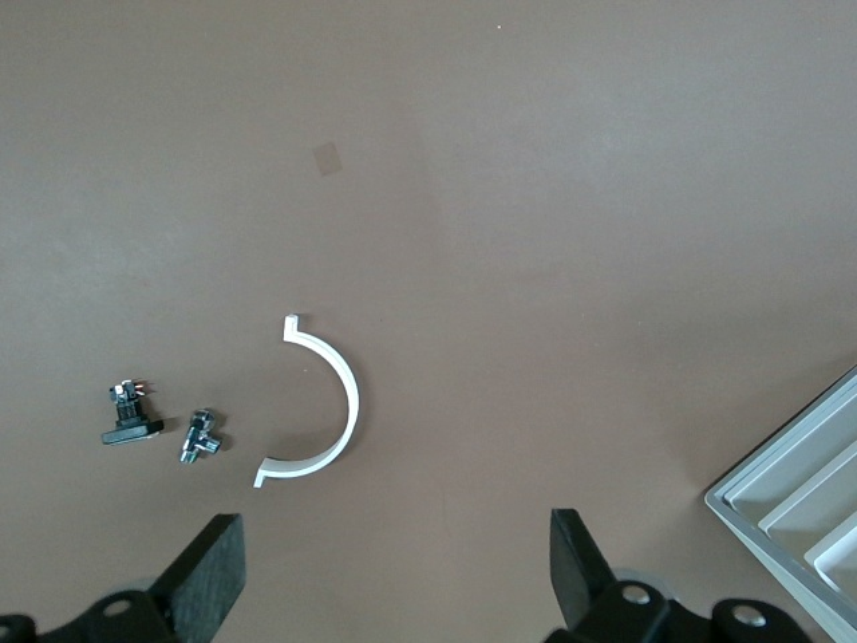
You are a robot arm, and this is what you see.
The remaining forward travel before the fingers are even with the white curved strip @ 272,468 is 39.3 cm.
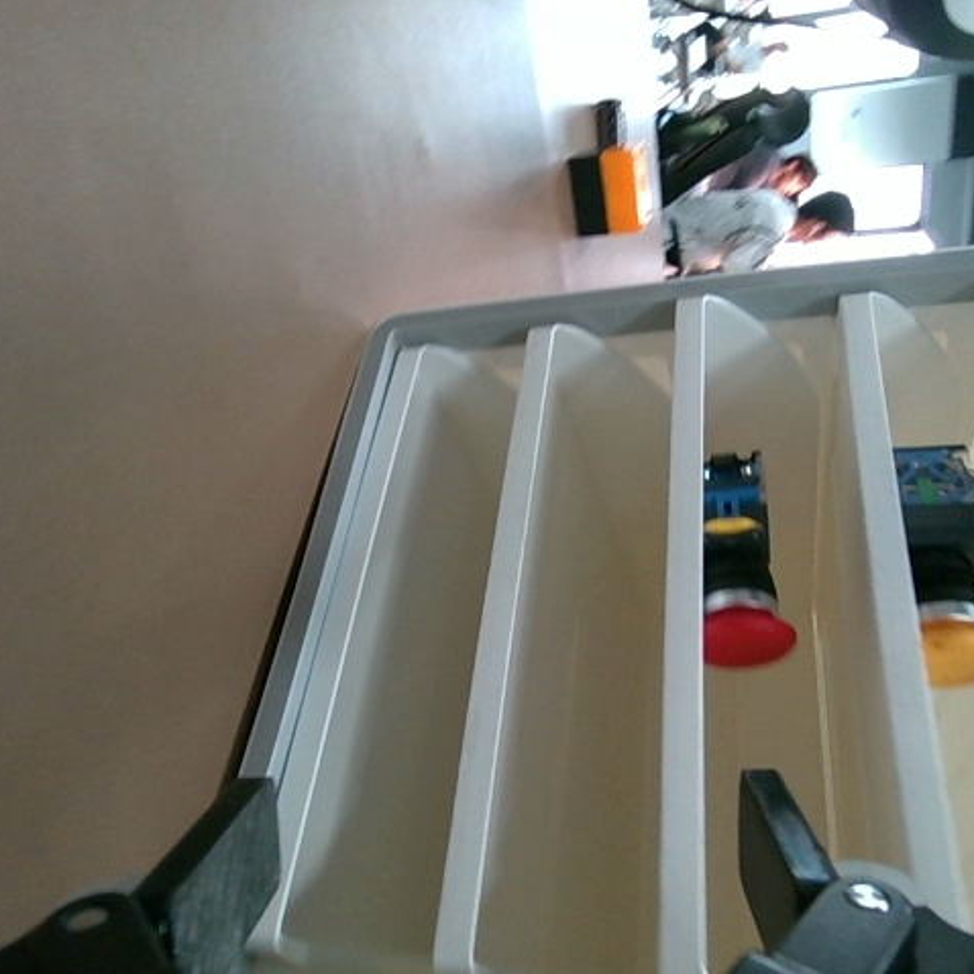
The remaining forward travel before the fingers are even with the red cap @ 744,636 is 10.0 cm.
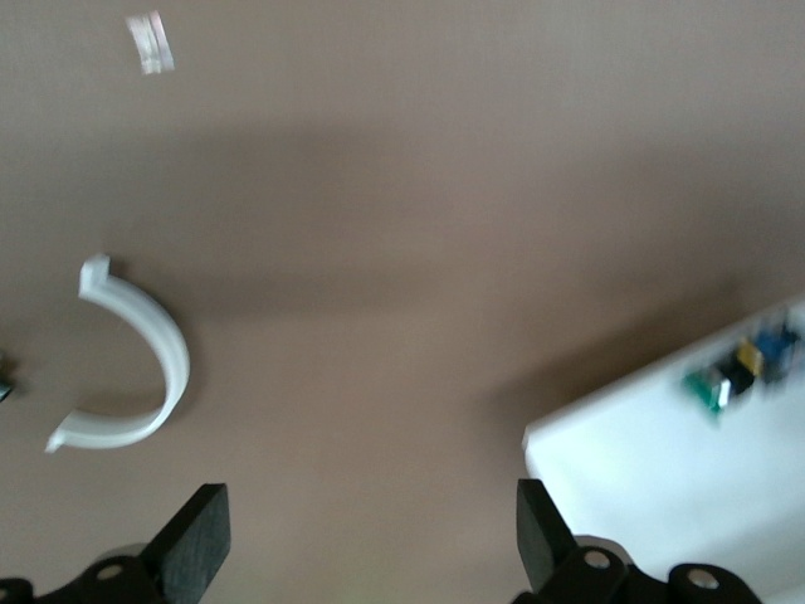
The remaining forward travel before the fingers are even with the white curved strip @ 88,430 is 27.5 cm.
